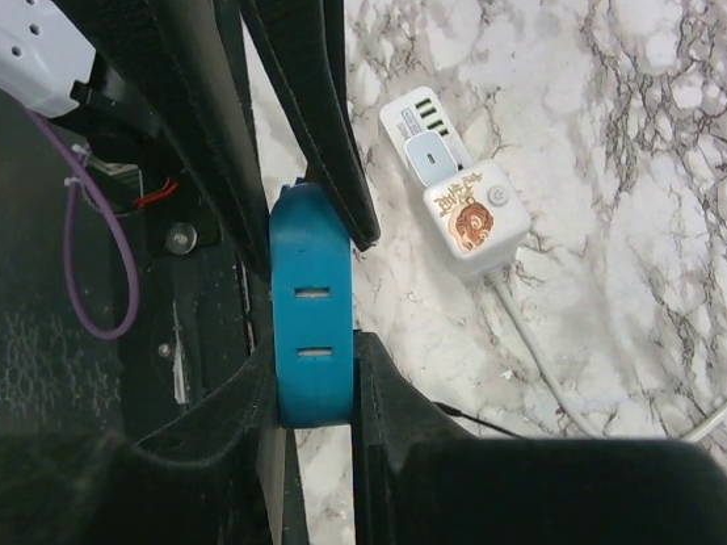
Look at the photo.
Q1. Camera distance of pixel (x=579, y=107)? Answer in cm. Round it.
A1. 43

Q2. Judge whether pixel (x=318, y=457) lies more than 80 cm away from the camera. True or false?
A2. False.

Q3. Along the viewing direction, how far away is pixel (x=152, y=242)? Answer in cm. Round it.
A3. 48

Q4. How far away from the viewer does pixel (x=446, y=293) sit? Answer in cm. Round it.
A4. 42

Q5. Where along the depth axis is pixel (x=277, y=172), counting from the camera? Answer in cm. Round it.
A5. 47

